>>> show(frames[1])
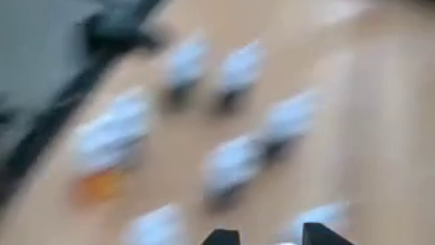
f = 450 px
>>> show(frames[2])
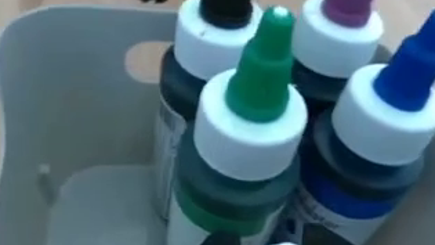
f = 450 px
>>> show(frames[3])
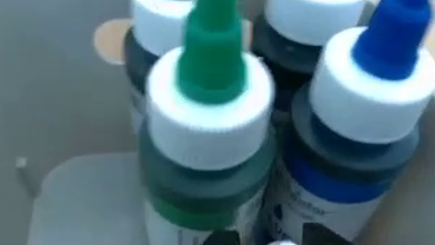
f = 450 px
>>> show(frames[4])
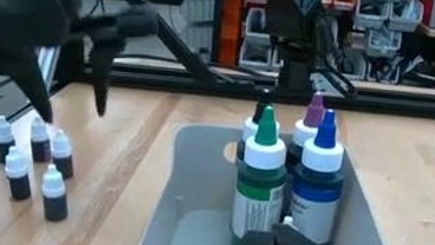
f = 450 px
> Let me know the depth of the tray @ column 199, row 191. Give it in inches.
15.6
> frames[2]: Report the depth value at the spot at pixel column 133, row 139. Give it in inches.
7.9
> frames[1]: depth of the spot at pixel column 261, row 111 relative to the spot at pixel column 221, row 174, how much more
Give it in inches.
3.4
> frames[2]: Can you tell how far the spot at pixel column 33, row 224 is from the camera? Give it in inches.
6.6
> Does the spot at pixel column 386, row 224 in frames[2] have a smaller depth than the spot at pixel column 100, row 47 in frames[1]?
Yes
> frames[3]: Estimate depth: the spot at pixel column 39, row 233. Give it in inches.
6.9
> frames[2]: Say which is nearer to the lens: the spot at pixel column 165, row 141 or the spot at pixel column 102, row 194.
spot at pixel column 165, row 141
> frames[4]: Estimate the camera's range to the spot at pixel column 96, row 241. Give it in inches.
13.9
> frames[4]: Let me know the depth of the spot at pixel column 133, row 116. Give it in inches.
24.2
